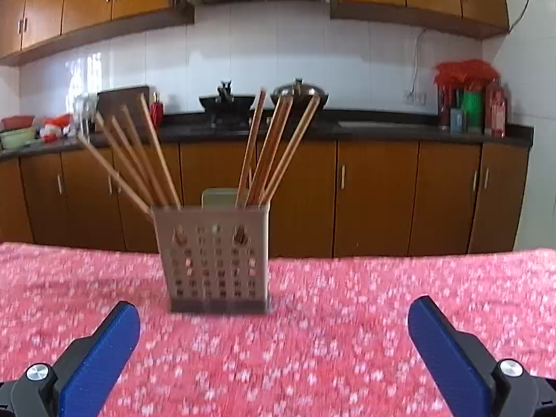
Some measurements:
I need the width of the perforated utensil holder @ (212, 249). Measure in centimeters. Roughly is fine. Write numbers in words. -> Twelve centimetres.
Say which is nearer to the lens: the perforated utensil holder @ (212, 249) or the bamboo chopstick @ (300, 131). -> The bamboo chopstick.
